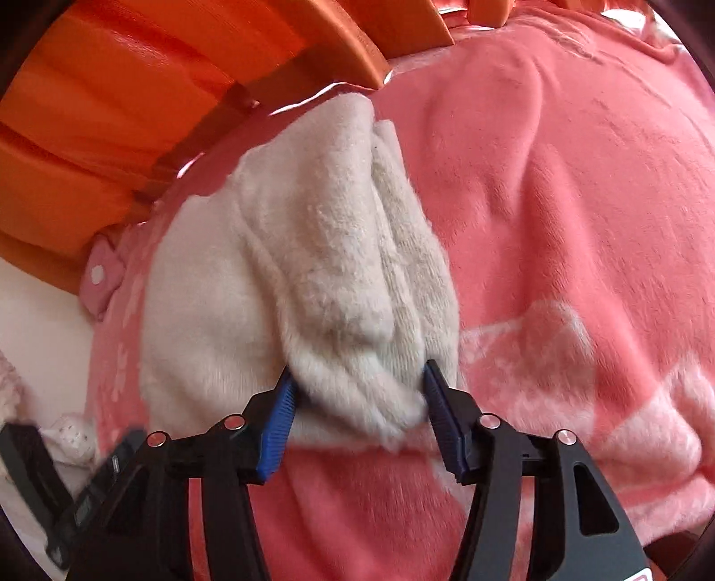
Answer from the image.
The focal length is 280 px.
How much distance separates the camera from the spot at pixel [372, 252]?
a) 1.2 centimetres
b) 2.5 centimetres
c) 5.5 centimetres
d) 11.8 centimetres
d
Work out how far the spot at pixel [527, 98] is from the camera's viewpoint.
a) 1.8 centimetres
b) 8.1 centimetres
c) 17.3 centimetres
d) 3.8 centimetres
c
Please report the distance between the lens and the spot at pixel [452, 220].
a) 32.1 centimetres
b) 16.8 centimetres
b
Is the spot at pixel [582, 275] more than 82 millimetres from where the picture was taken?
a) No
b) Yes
b
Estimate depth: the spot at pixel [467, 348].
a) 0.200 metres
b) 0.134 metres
b
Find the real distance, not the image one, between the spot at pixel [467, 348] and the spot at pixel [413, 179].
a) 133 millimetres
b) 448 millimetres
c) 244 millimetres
a
